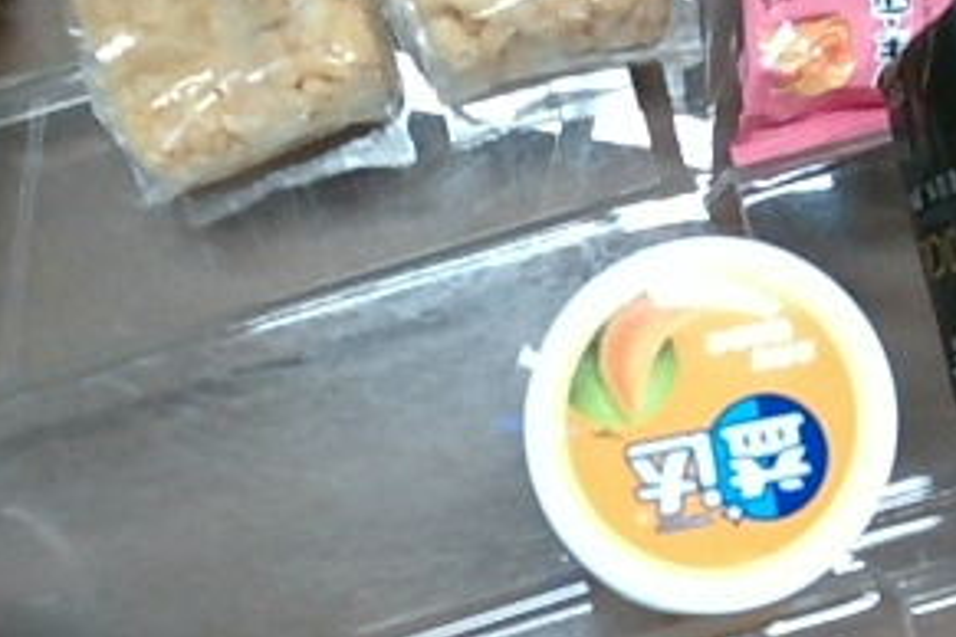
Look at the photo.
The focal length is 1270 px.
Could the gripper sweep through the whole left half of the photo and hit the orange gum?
No
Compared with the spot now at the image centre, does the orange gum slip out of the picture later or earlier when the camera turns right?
Later
